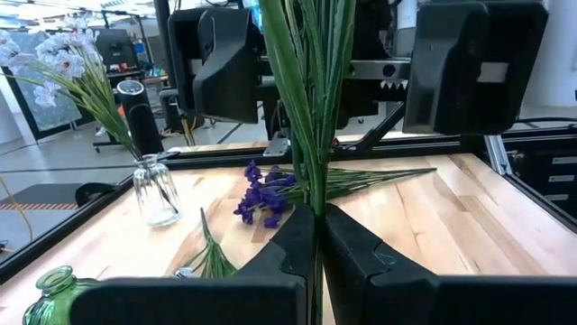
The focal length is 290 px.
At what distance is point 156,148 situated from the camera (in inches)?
60.13

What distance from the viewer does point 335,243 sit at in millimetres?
79

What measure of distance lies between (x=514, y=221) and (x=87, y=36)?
65.8cm

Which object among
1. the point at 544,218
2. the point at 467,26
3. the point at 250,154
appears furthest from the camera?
the point at 250,154

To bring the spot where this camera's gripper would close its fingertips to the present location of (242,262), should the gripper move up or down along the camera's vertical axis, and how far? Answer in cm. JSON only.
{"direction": "down", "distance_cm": 10.5}

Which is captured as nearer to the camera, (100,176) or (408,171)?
(408,171)

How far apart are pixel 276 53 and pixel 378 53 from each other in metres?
0.094

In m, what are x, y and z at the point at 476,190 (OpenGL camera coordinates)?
(0.303, -0.041, -0.473)

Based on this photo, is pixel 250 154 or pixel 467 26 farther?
pixel 250 154

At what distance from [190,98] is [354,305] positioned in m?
0.154

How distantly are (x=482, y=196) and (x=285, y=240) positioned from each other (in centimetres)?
48.2

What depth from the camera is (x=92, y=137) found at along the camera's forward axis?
15.660ft

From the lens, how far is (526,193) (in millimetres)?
447

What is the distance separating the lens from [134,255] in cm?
40.6

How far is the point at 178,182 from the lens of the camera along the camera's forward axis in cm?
63.3

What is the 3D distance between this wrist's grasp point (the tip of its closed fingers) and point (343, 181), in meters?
0.419

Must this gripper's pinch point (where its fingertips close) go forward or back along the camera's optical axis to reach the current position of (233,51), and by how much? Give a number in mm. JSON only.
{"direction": "forward", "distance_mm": 29}

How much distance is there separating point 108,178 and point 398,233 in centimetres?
340.7

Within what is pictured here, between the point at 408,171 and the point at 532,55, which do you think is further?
the point at 408,171

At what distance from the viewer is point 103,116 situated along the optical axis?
1.384 feet

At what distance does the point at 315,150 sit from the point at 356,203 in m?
0.392

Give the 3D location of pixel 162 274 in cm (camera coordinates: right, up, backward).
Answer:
(-16.1, -13.8, -36.4)

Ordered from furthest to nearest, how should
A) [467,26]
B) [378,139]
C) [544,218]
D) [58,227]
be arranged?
[378,139] > [58,227] > [544,218] > [467,26]

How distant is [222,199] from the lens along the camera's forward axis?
538 millimetres

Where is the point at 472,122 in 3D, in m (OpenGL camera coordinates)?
(0.090, 0.021, -0.143)

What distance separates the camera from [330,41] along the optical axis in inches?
3.62

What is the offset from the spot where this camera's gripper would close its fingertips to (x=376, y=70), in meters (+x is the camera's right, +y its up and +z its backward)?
(0.035, 0.069, -0.045)
